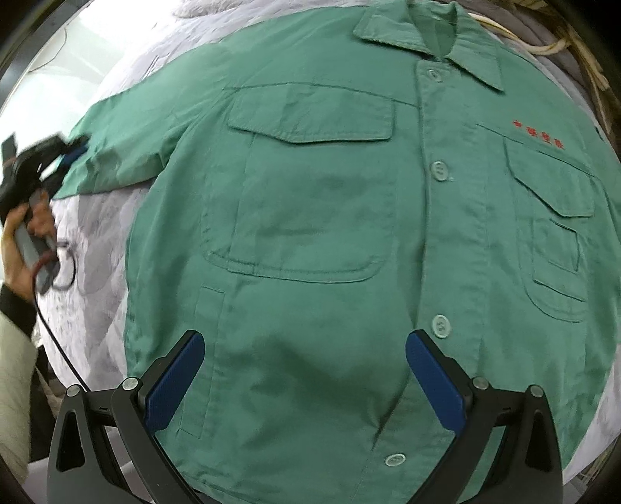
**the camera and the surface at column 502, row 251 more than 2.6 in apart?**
yes

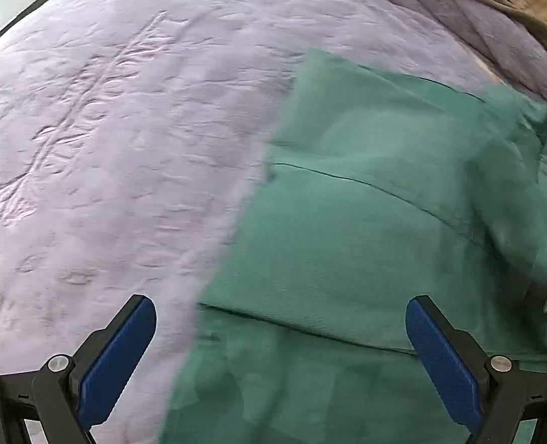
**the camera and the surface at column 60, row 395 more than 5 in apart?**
no

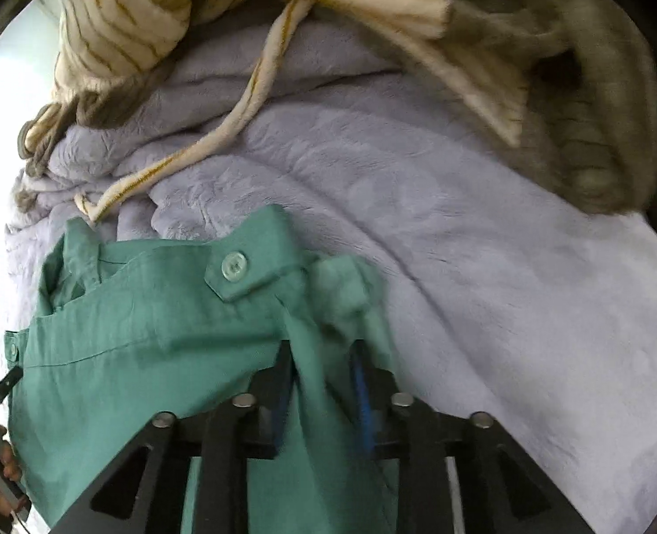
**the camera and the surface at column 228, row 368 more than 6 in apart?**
no

